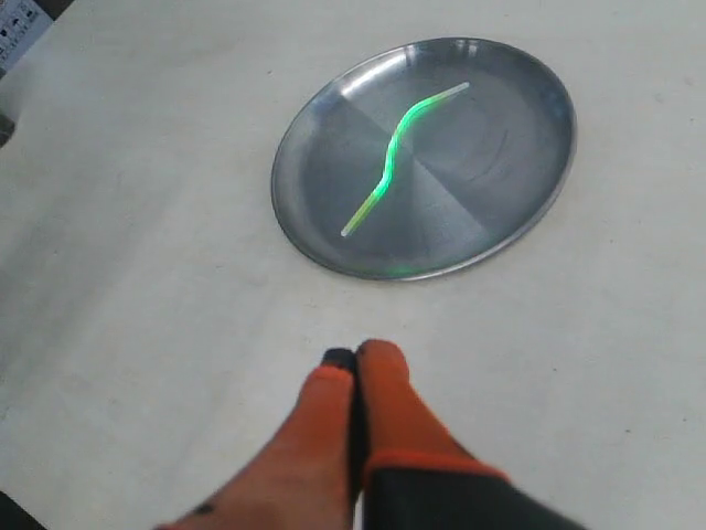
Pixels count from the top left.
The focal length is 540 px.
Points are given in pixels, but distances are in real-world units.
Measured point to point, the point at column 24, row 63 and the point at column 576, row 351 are 35.3 inches apart.
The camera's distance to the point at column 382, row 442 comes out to 3.1 inches.
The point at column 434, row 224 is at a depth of 16.6 inches.
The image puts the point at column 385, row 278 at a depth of 16.0 inches.
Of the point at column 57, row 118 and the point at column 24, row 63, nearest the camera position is the point at column 57, row 118.
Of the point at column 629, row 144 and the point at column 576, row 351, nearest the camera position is the point at column 576, row 351.
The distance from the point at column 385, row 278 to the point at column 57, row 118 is 21.9 inches.
